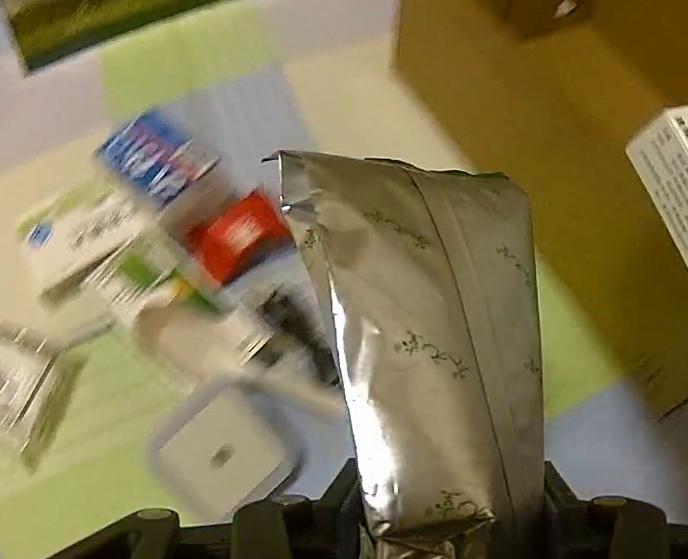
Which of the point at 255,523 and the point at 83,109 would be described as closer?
the point at 255,523

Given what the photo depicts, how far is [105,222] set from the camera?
0.38 m

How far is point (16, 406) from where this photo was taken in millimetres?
336

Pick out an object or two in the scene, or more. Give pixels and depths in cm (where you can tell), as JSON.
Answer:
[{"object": "white square gadget", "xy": [225, 456], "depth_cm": 29.2}, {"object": "red packet", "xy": [237, 233], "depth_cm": 38.4}, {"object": "blue-and-white pack", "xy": [159, 163], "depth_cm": 36.5}, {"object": "silver foil pouch", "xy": [423, 328], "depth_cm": 11.4}, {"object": "black cable", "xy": [299, 336]}, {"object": "clear plastic tray", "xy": [10, 378]}]

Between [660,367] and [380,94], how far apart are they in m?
0.29

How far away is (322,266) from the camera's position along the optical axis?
0.383 ft

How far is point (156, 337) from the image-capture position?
12.73 inches

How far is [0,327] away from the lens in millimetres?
349

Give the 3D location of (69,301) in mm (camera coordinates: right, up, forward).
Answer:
(-184, -11, 382)

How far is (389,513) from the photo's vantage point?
0.335 ft

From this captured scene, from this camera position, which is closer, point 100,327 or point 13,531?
point 13,531

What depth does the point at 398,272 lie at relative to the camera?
0.12 meters

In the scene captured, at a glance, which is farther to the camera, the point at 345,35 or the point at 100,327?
the point at 345,35

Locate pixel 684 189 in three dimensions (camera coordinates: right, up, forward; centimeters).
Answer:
(11.2, 3.2, 18.2)

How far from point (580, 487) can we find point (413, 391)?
259 mm

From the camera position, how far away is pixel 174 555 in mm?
87

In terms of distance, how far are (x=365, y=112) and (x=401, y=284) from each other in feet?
1.22

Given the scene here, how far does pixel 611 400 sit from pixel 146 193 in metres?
0.31
